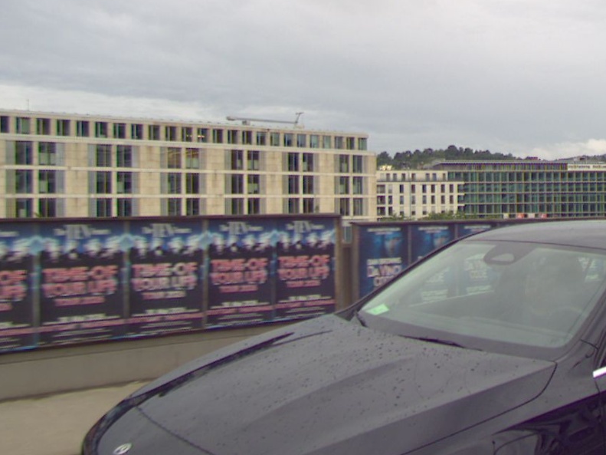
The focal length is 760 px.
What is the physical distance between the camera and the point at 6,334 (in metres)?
5.68

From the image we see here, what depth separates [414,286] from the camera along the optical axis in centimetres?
395

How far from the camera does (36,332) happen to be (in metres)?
5.77

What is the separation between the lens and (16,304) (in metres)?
5.73

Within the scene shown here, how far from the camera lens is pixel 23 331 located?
5.75 meters

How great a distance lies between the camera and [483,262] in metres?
4.08

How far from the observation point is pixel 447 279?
4007mm

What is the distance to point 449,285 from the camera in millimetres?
3970
